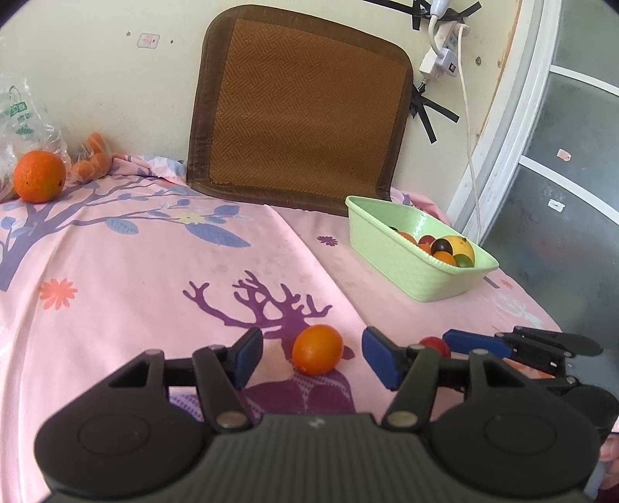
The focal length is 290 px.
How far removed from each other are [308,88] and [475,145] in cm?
47.7

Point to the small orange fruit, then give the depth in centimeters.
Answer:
[317, 349], 15.5 centimeters

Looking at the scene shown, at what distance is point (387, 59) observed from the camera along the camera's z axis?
1.348ft

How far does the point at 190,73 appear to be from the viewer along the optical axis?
0.338 m

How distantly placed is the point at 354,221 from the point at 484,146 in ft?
1.751

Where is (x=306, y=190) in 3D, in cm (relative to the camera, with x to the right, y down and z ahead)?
(-1.8, -13.3, 49.6)

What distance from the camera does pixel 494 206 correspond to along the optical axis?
23.45 inches

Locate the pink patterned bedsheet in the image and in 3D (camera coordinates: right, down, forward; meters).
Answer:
(135,279), at (-0.131, 0.009, 0.180)

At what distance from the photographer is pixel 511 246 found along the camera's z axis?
0.568 m

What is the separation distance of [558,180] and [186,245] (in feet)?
2.275

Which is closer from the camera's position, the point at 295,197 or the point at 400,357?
the point at 400,357

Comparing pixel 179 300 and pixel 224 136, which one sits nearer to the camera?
pixel 179 300

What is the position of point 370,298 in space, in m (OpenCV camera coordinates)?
(0.049, 0.029, 0.258)

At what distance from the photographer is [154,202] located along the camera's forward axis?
0.298 meters

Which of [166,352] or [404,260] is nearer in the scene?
[166,352]

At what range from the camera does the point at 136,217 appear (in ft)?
0.821

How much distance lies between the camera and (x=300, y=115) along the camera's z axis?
0.429 m

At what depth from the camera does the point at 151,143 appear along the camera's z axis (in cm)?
37.7

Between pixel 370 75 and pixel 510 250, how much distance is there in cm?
49.2
